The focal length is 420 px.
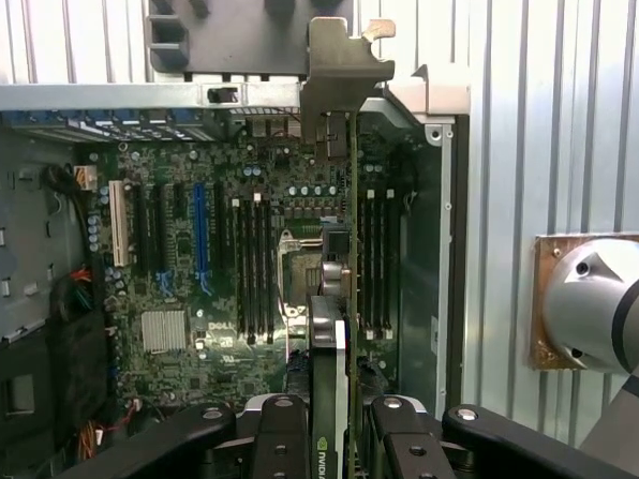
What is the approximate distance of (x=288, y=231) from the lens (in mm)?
441

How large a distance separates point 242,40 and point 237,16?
2.4cm

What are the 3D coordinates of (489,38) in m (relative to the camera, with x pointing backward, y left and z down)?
(-0.454, -0.183, -0.217)

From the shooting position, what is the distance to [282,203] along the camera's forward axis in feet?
1.433

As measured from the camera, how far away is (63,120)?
309mm

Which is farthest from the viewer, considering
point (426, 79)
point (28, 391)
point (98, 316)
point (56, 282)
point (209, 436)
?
point (98, 316)

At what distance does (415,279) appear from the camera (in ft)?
1.331

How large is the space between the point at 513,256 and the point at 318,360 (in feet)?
1.370

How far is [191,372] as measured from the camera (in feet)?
1.479

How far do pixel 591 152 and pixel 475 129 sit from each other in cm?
13.6

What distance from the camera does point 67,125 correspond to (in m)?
0.313

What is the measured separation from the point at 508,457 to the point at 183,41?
44.2cm

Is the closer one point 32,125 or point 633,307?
point 32,125

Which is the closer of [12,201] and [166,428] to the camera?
[166,428]

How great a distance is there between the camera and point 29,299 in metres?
0.340

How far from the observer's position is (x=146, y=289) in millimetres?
437

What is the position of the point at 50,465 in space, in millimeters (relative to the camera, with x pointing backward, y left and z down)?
(-357, 233, 196)

